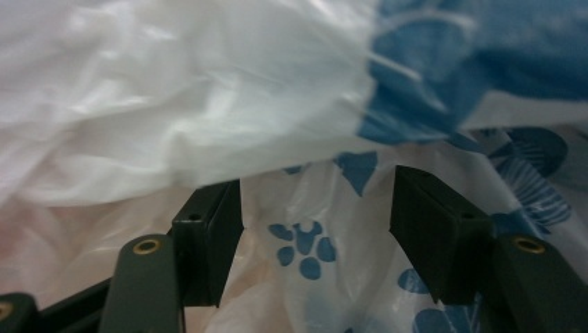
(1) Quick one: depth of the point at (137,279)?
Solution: Depth: 5.7cm.
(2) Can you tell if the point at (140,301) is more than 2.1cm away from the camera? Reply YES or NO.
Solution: YES
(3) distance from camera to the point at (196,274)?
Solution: Maybe 7.2cm.
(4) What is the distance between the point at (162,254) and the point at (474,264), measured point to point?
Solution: ~7.2cm
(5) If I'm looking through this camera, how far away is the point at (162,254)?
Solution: Approximately 6.4cm.
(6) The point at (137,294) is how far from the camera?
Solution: Roughly 5.4cm.
